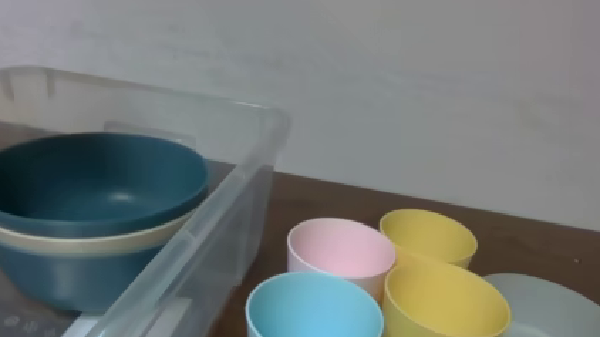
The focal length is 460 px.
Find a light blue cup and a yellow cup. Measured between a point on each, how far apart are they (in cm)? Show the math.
Light blue cup: at (314, 314), depth ≈ 29.5 cm
Yellow cup: at (444, 306), depth ≈ 32.2 cm
Difference across the image ≈ 9.1 cm
Depth difference = 32.2 - 29.5 = 2.7 cm
Total distance = √(difference across the image² + depth difference²) = √(9.1² + 2.7²) = 9.5 cm
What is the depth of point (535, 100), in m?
0.53
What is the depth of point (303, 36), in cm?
53.6
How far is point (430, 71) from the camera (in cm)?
53.2
